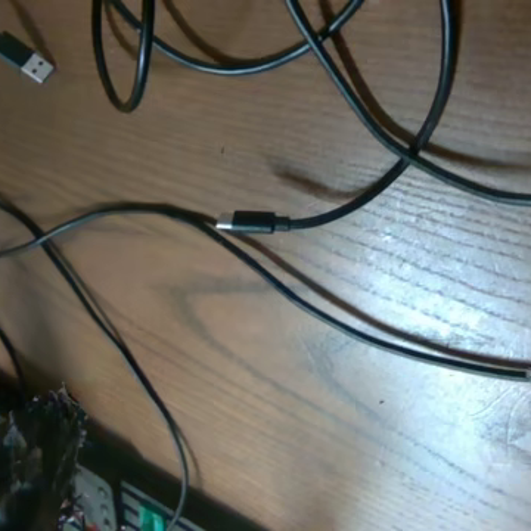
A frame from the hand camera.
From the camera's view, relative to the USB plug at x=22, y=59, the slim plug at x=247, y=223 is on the right.
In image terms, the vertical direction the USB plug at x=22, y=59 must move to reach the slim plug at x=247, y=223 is down.
